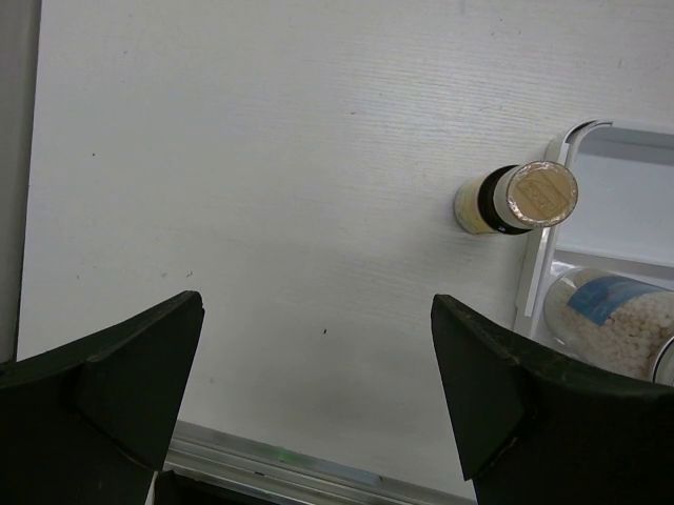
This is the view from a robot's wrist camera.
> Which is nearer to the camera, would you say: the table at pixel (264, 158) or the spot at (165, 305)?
the spot at (165, 305)
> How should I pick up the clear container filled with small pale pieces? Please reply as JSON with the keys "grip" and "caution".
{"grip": "hold it firmly around the body", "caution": "check the lid is secure so the pieces do not spill"}
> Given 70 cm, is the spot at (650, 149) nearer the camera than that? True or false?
true
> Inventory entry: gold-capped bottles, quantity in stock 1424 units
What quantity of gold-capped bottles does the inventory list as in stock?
The inventory lists 1424 units in stock.
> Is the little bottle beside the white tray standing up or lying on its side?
Standing upright
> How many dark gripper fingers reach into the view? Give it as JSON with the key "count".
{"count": 2}
